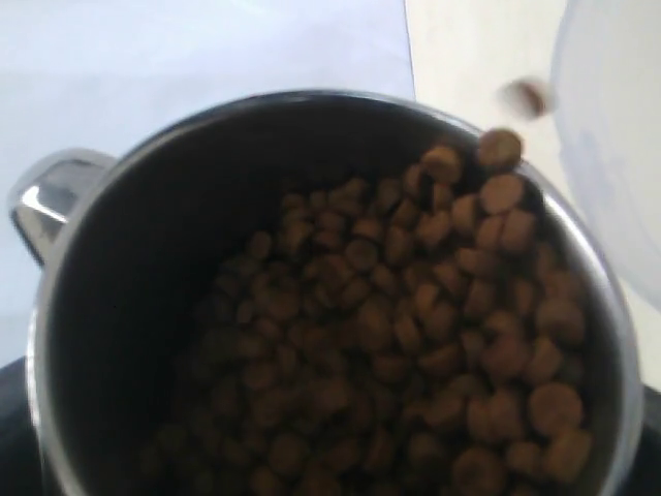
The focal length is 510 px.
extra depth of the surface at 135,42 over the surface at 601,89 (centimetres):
10.2
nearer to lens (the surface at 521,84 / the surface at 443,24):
surface at 521,84
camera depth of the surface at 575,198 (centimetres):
38.5
